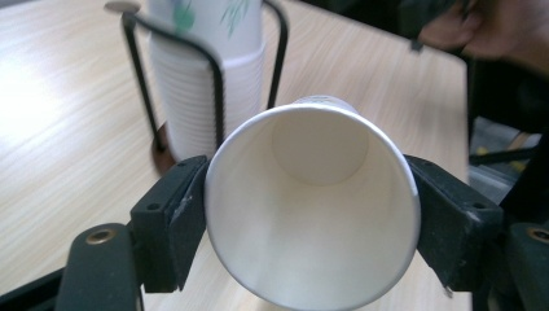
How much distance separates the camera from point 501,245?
~0.063 m
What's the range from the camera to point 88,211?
~0.204 m
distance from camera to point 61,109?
~0.265 m
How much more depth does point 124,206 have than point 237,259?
~0.121 m
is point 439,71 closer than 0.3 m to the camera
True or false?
false
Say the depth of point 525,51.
~0.254 m
